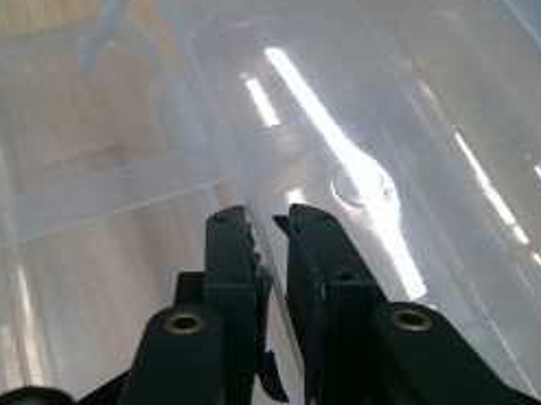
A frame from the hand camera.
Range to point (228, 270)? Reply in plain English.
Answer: From where the picture was taken, point (228, 270) is about 8 centimetres away.
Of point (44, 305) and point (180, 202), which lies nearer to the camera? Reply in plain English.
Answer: The nearer to the camera, of point (44, 305) and point (180, 202), is point (44, 305).
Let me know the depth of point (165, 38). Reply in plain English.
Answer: From the lens, point (165, 38) is about 37 centimetres away.
